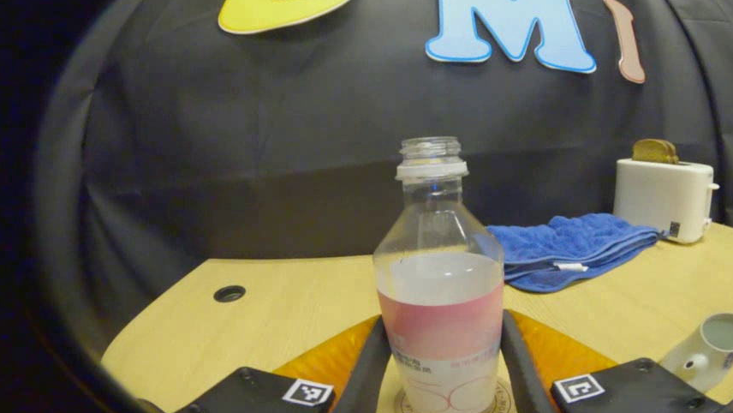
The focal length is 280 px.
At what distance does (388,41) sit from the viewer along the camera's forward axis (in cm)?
38.3

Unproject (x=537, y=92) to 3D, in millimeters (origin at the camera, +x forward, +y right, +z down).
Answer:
(380, 295, -237)

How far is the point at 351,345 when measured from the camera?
0.109m

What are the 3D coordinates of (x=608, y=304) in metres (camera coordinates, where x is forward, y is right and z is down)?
(0.213, 0.278, 0.145)

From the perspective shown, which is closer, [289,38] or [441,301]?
[441,301]

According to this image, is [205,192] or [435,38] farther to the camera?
[205,192]

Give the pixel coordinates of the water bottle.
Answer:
[440, 284]

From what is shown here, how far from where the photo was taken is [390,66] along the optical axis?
0.393 meters

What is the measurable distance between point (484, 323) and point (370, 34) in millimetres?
482

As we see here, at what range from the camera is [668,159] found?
0.273 meters

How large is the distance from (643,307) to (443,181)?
1.086ft

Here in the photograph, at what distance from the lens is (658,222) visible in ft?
0.978

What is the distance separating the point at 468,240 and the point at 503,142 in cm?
38.9

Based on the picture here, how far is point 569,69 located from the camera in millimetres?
356

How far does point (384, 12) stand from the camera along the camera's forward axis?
37.0cm

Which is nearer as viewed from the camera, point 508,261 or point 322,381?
point 322,381

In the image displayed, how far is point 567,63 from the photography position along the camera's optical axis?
35.3 cm

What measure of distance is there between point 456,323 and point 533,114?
0.459 meters
